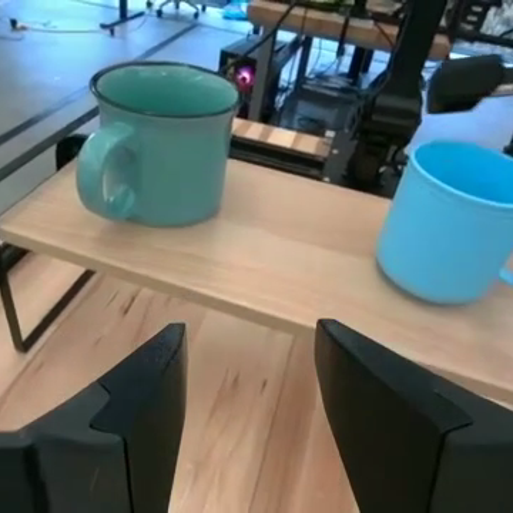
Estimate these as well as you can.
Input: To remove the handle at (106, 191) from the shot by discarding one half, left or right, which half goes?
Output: left
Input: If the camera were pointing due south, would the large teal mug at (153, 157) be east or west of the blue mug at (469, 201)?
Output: east
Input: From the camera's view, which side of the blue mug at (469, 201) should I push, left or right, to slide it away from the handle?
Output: left
